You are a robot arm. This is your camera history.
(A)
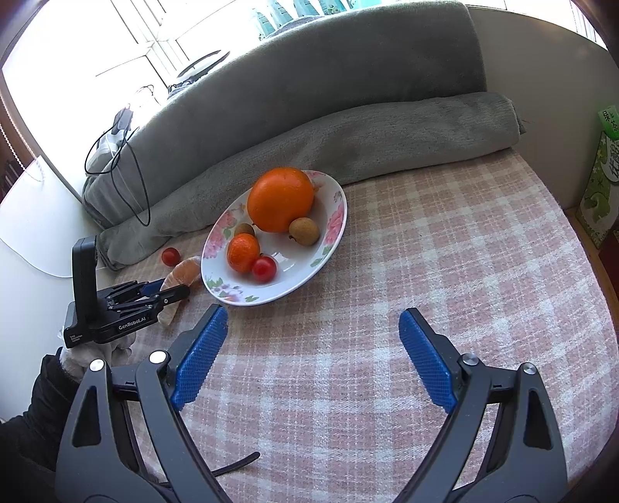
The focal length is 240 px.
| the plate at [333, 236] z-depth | 209 mm. |
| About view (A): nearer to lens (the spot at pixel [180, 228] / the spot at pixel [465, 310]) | The spot at pixel [465, 310]. |
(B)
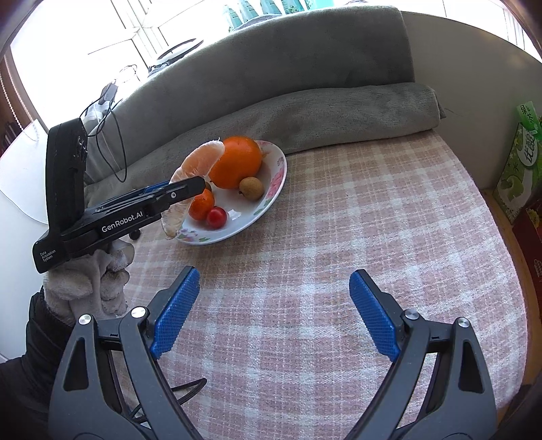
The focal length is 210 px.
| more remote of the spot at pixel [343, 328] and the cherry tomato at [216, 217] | The cherry tomato at [216, 217]. |
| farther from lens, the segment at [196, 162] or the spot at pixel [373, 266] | The segment at [196, 162]. |
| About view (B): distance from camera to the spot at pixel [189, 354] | 162 mm. |
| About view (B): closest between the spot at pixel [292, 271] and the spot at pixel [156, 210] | The spot at pixel [156, 210]. |
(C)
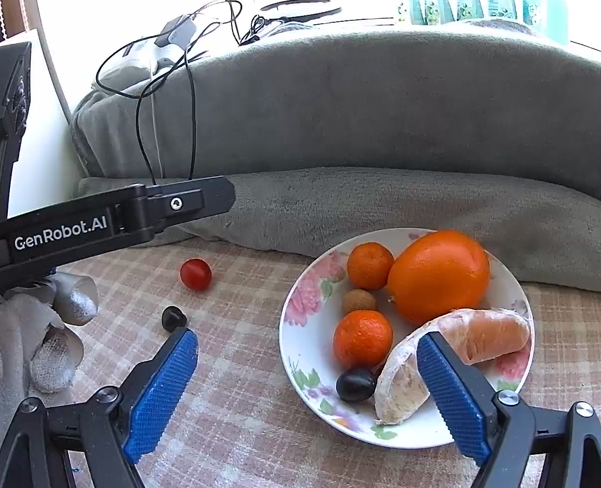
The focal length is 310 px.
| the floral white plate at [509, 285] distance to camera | 186 mm. |
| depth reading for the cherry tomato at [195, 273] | 283 mm. |
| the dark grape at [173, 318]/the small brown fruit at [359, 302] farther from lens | The dark grape. |
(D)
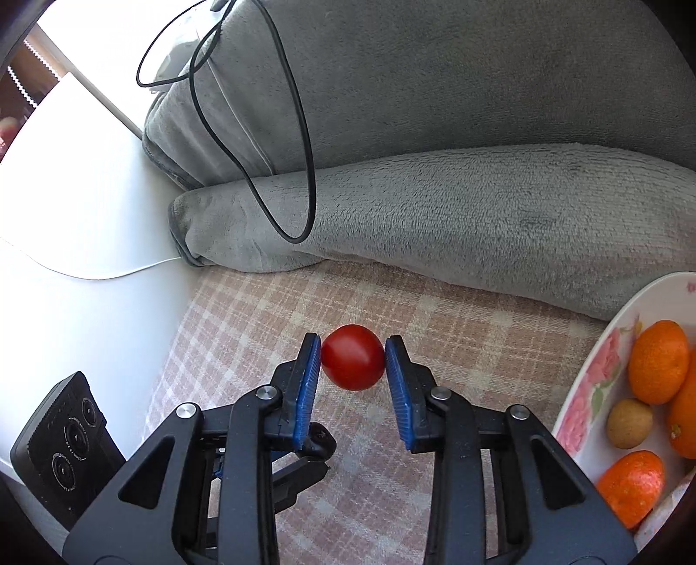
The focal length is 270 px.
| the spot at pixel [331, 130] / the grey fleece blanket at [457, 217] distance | 96 mm. |
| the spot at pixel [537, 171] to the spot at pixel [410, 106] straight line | 68 mm. |
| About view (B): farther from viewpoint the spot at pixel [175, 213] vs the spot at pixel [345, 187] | The spot at pixel [345, 187]. |
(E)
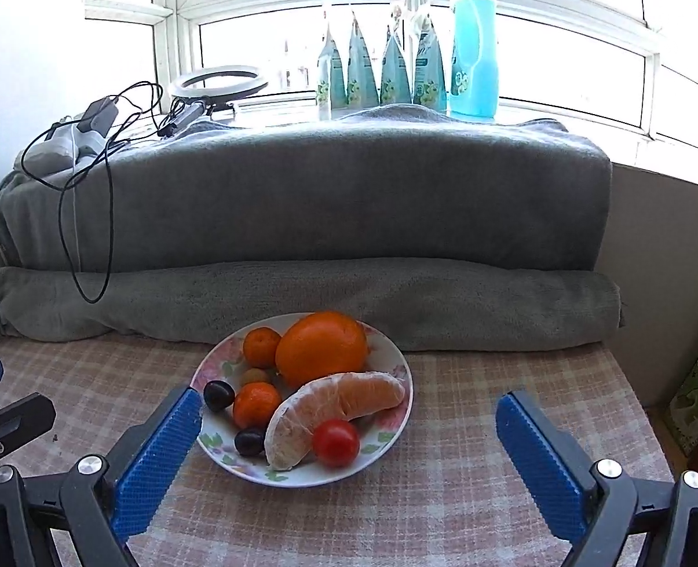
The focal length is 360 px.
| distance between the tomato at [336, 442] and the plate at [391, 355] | 104 mm. |
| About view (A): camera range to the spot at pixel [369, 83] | 226 mm. |
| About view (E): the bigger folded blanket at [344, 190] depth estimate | 313 mm. |
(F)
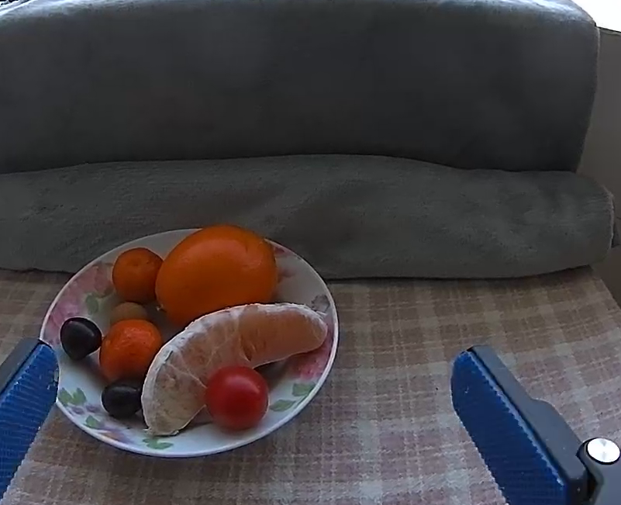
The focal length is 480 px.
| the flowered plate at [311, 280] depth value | 303 mm. |
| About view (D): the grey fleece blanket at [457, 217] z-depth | 104 mm. |
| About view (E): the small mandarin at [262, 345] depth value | 291 mm. |
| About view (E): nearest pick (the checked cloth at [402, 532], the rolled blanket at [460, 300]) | The checked cloth. |
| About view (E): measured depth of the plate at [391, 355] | 292 mm. |
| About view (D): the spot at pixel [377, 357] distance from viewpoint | 117 mm. |
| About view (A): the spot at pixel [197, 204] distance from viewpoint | 324 mm. |
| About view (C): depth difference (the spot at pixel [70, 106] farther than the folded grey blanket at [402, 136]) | 128 mm. |
